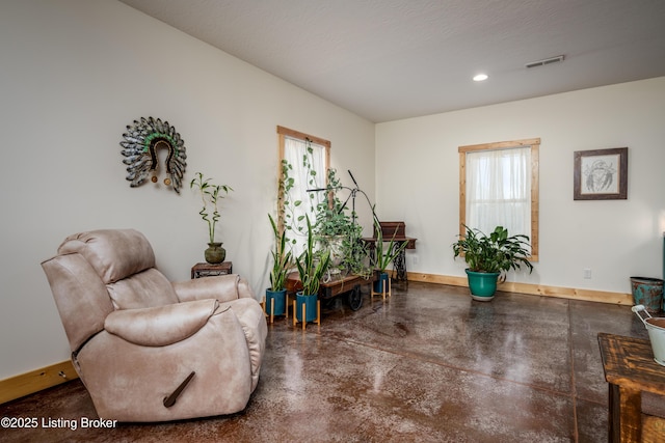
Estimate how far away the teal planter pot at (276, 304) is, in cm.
368.2
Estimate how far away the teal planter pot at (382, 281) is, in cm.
473.4
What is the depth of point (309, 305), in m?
3.485
